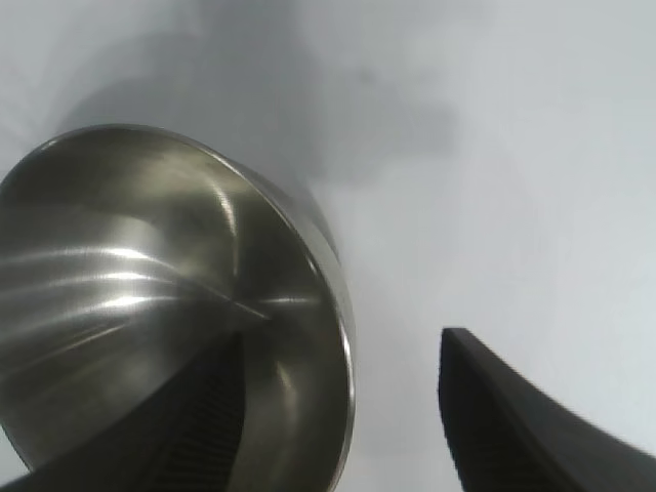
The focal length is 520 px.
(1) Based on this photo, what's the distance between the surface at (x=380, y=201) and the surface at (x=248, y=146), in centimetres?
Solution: It comes to 8.1 centimetres.
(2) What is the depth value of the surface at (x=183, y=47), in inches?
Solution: Estimated at 11.8 inches.
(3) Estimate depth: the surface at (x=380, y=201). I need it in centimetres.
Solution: Roughly 28.1 centimetres.
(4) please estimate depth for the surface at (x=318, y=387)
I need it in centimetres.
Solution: That's 28.4 centimetres.
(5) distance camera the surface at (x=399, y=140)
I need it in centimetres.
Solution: I'd say 27.6 centimetres.
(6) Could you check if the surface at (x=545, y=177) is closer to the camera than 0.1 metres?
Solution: no
